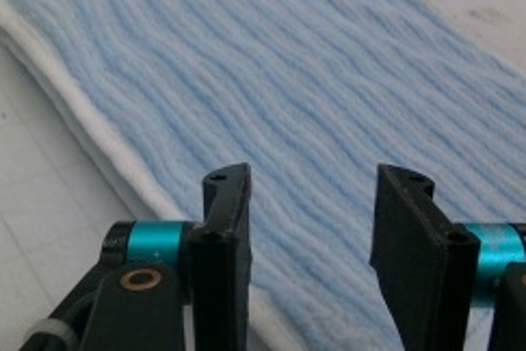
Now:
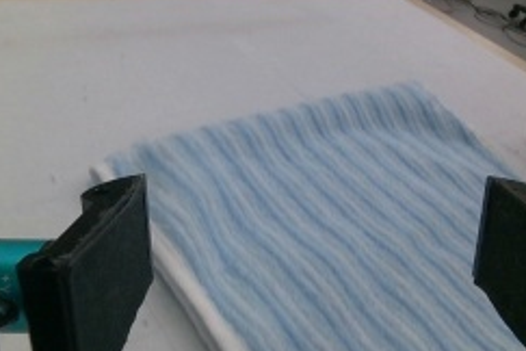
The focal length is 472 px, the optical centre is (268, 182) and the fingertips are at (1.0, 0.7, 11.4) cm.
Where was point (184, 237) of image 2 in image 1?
[55, 27]
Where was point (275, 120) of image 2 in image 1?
out of view
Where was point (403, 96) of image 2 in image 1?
out of view
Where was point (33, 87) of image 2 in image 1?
out of view
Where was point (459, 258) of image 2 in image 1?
[378, 85]
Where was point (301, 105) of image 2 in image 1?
out of view
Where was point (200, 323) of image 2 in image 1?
[67, 113]
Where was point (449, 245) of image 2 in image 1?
[369, 75]
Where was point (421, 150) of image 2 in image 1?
out of view
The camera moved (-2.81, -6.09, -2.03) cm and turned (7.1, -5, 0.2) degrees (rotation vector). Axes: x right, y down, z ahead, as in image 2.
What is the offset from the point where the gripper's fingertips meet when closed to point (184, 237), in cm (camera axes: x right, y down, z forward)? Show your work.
In image 1: (55, 27)
Lens distortion: small
With the camera's turn undone = (55, 27) rotated by (-7.1, 5, -0.2) degrees = (108, 94)
Parallax in y = 94 − 237 = -143 px
Pixels from centre = 94 − 182 = -88 px
Depth = (focal length × move down − pixels from centre × move ahead) ÷ parallax = (472 × (-6.09) − (-88) × (-2.03)) ÷ (-143) = (-2874.48 − 178.64) ÷ (-143) = -3053.12 ÷ (-143) = 21.4 cm
Right of the camera = (x − centre x) × depth ÷ focal length = (184 − 268) × 21.4 ÷ 472 = -3.8 cm
Down from the camera = (y − centre y) × depth ÷ focal length = (237 − 182) × 21.4 ÷ 472 = 2.5 cm
Offset = (right, down, depth) − fingertips = (-3.8, 2.5, 21.4) − (1.0, 0.7, 11.4) = (-4.8, 1.8, 10.0) cm
Between the fingers? no
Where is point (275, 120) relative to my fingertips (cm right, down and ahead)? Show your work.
In image 1: out of view, so can't triangulate
Estimated depth ≈ 29.9 cm
Right of the camera = (x − centre x) × depth ÷ focal length = (275 − 268) × 29.9 ÷ 472 = 0.4 cm
Down from the camera = (y − centre y) × depth ÷ focal length = (120 − 182) × 29.9 ÷ 472 = -3.9 cm
Offset = (right, down, depth) − fingertips = (0.4, -3.9, 29.9) − (1.0, 0.7, 11.4) = (-0.6, -4.6, 18.5) cm
Between the fingers? no
